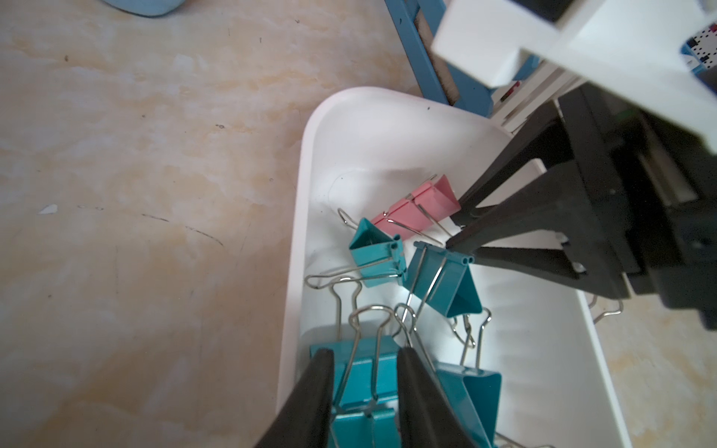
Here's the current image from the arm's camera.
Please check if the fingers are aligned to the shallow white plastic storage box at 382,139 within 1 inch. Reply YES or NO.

NO

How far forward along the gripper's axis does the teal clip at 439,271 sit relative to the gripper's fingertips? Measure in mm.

54 millimeters

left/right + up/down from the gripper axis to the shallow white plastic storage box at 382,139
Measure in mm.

16 millimeters right and 56 millimeters up

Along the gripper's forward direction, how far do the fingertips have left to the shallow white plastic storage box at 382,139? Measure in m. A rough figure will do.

0.12 meters

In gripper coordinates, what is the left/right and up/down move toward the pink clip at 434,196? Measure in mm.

45 millimeters right and 32 millimeters up

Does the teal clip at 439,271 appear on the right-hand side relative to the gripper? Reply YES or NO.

YES

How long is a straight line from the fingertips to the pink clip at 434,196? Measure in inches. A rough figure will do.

4 inches

